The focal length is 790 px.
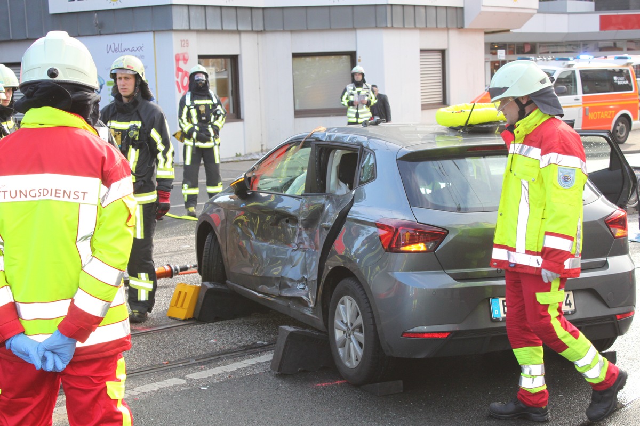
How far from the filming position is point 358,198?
15.2ft

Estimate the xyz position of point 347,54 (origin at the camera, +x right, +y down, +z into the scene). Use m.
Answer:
(0.72, -4.13, 20.48)

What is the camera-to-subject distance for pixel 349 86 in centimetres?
1599

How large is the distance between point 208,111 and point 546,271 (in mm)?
8359

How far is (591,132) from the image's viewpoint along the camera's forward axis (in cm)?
607

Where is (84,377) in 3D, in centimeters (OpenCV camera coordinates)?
(-85, 60, 285)

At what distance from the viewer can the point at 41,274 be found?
2795mm

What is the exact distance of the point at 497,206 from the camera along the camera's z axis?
172 inches

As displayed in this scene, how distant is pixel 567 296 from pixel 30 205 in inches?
113

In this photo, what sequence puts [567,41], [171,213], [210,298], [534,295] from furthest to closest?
[567,41]
[171,213]
[210,298]
[534,295]

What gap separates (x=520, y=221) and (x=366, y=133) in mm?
1381

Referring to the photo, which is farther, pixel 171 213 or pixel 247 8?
pixel 247 8

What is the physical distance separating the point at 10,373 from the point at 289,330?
218 cm

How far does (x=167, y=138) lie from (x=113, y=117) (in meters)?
0.46

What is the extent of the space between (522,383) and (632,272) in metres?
1.01

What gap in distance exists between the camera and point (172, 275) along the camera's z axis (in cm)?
683

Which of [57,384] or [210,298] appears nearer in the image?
[57,384]

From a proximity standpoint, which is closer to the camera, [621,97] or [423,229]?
[423,229]

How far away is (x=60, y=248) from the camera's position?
280 cm

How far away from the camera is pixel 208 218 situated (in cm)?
641

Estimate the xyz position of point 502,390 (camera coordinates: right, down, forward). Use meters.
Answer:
(1.07, 1.04, 4.61)

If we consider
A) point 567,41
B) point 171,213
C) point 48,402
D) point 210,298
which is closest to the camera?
point 48,402

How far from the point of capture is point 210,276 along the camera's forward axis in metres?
6.51
